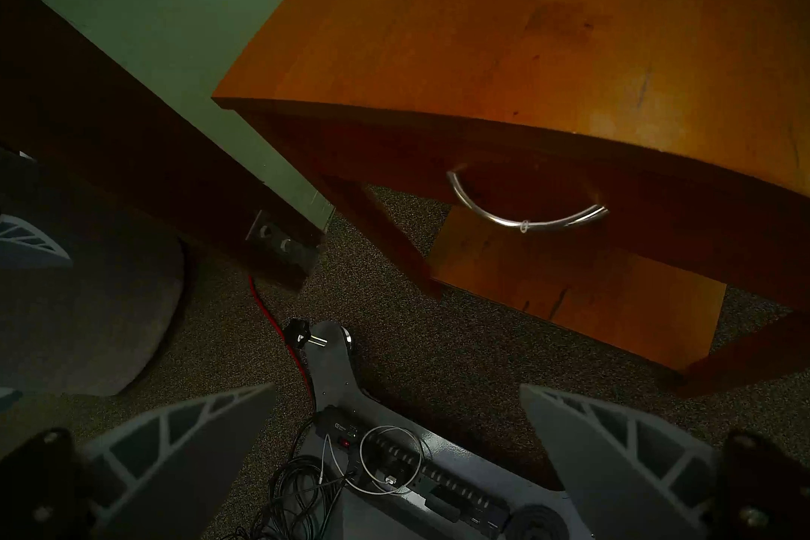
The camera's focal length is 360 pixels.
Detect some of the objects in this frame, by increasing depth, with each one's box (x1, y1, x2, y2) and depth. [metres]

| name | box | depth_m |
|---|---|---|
| black power strip | [316, 406, 510, 540] | 0.543 |
| metal wall outlet | [246, 210, 319, 274] | 0.824 |

